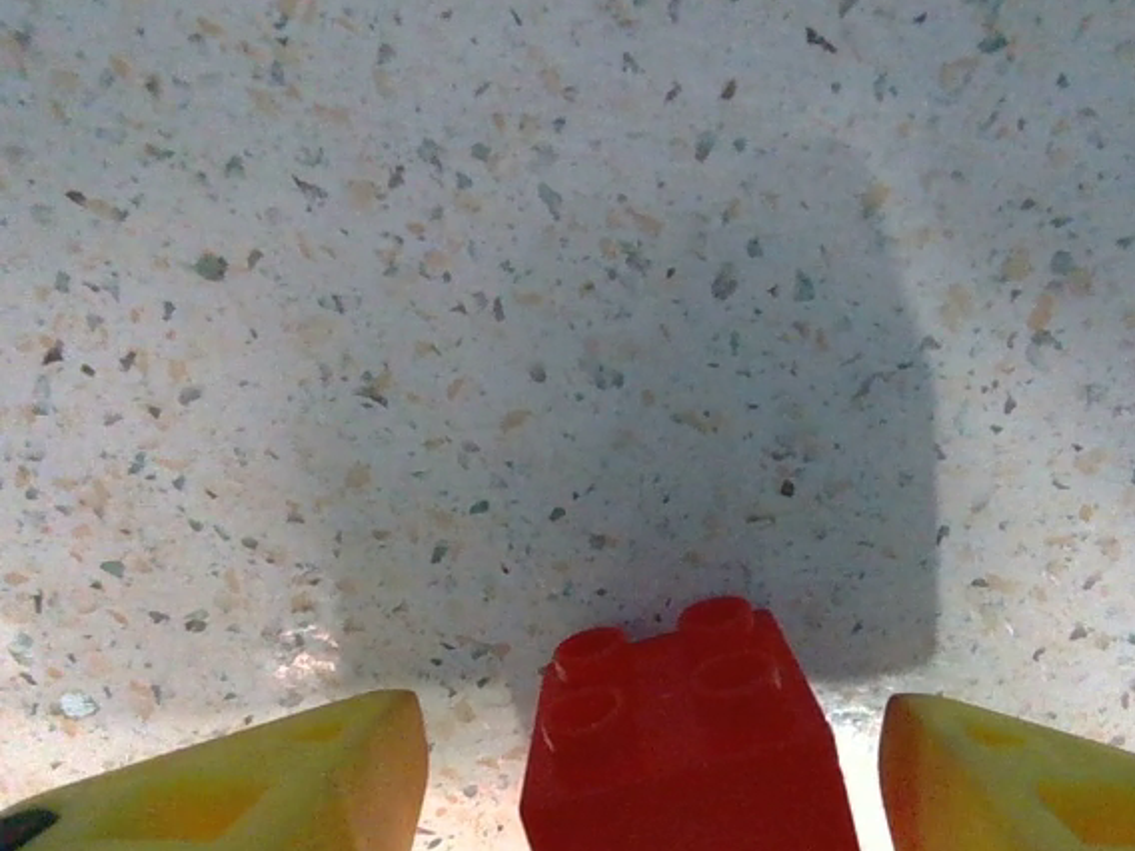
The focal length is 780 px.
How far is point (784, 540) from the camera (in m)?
0.102
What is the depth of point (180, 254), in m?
0.093
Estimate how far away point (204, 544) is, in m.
0.100
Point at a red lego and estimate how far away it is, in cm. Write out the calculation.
Position in the image: (686, 800)
Opposite edges: (523, 826), (835, 754)
Size in the image = sqrt((835 - 523)^2 + (826 - 754)^2) = 320 px
True size: about 3.2 cm
Distance from the camera = focal length * true size / size in the image = 780 * 3.2 / 320 = 7.8 cm
